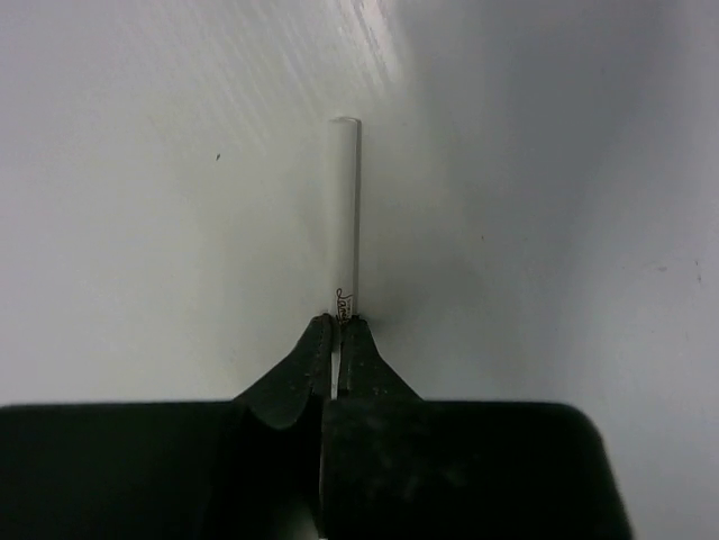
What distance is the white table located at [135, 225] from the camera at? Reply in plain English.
The camera depth at the white table located at [135, 225] is 14.2 cm.
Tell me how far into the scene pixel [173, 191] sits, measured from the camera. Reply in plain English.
In this image, the depth of pixel [173, 191] is roughly 13.4 cm.
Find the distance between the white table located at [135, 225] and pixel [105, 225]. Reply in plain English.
The distance of the white table located at [135, 225] from pixel [105, 225] is about 1.1 cm.
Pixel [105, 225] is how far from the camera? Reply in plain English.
The camera is separated from pixel [105, 225] by 14.3 cm.
